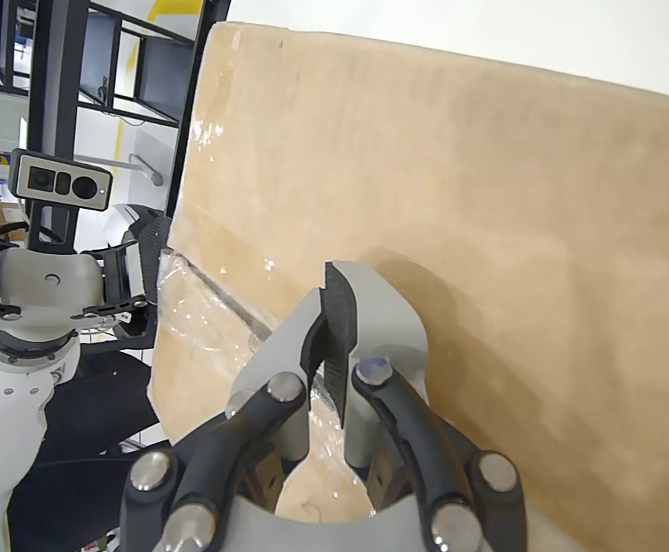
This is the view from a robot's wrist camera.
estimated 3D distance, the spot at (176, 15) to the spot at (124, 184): 94.1 centimeters
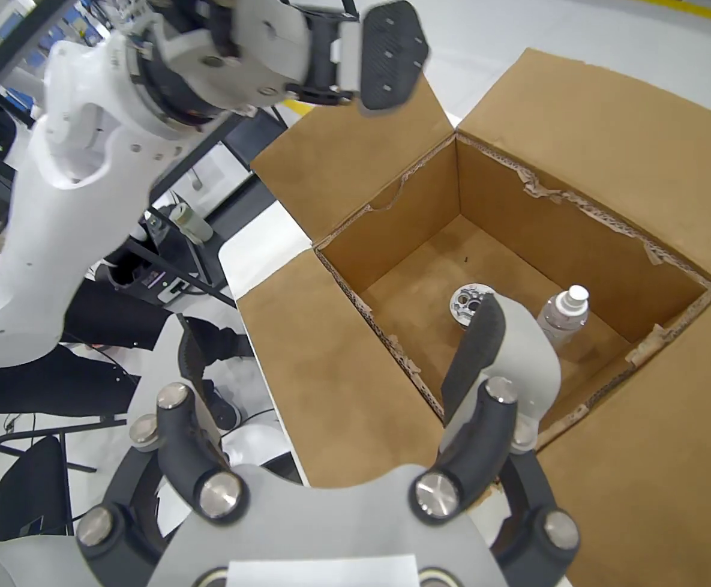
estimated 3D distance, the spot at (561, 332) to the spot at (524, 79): 29.5 centimeters
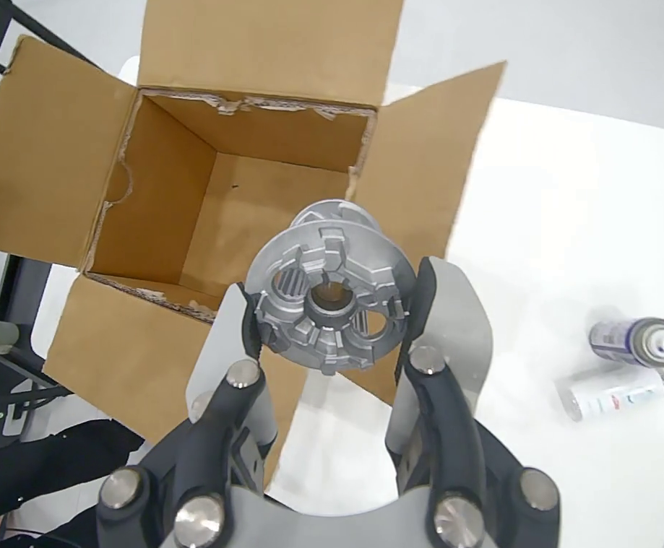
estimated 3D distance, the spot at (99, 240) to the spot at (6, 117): 15.5 centimeters
